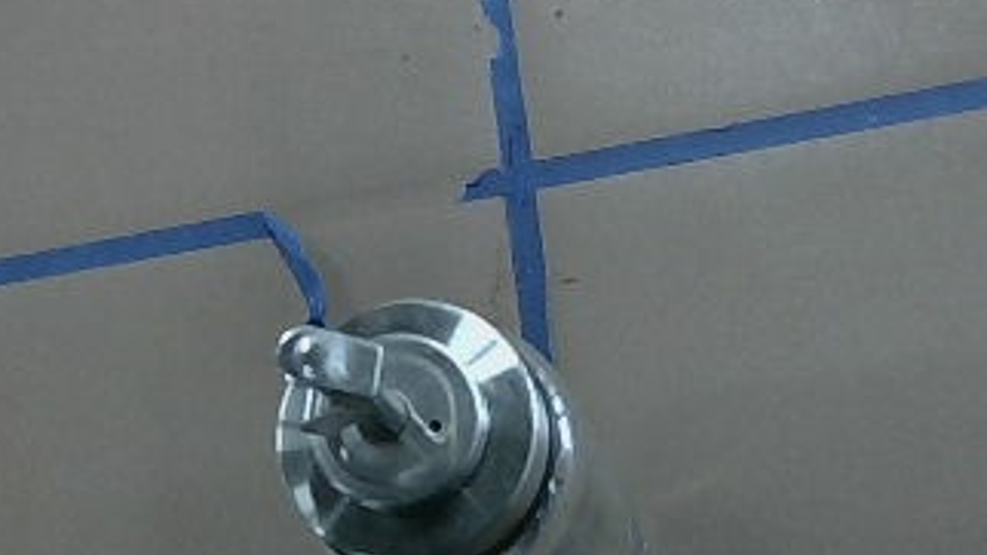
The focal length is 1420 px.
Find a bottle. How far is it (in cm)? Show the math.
Position in the image: (430, 446)
Edge pixels: (337, 554), (574, 418)
Size in the image = √((574 - 337)² + (554 - 418)²) = 273 px
Actual size ≈ 5.3 cm
Depth = focal length × actual size / size in the image = 1420 × 5.3 / 273 = 27.6 cm
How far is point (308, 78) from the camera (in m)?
0.492
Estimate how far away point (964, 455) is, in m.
0.403
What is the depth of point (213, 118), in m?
0.493
